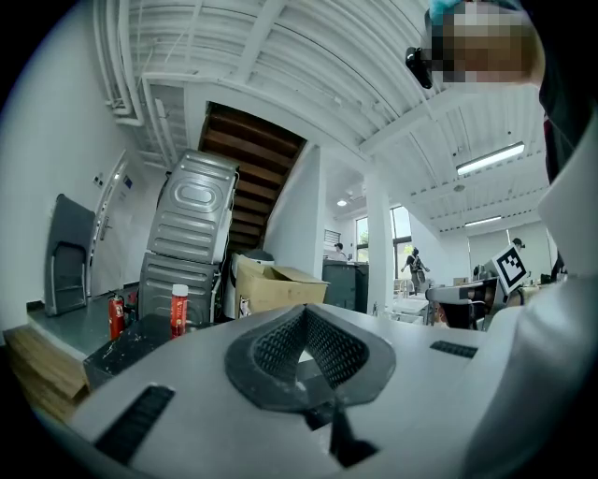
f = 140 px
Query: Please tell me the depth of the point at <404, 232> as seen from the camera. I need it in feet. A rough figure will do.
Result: The camera is 15 ft from the point at <404, 232>.
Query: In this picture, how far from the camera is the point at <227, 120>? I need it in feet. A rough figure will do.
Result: Close to 4 ft.
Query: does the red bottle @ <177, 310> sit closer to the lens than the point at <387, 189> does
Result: Yes.
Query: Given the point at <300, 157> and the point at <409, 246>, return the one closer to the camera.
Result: Going with the point at <300, 157>.
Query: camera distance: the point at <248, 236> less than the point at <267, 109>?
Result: No.
